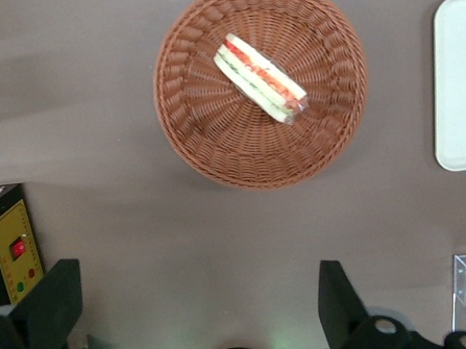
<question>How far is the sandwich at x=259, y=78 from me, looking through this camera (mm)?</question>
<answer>Around 510 mm.</answer>
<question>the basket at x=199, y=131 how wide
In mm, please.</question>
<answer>Around 290 mm.</answer>
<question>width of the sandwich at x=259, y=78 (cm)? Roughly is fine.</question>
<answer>Around 5 cm.</answer>
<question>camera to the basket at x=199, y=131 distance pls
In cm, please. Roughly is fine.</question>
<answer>Around 61 cm.</answer>
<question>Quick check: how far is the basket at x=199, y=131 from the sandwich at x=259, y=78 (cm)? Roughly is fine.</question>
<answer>Around 15 cm.</answer>
